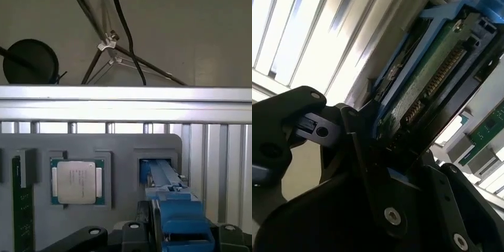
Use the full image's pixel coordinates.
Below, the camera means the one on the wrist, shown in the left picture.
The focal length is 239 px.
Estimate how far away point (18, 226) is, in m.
0.23
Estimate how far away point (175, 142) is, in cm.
23.7
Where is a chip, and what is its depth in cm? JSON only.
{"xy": [77, 182], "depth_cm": 23.4}
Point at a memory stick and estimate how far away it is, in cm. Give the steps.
Pixel: (23, 212)
Edge pixels: (12, 209), (32, 209)
Size in pixels = 32 - 12 = 20 px
True size ≈ 2.0 cm
Depth = focal length * true size / size in pixels = 239 * 2.0 / 20 = 23.9 cm
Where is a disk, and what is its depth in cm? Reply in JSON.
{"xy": [178, 212], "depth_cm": 11.9}
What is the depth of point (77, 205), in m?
0.24
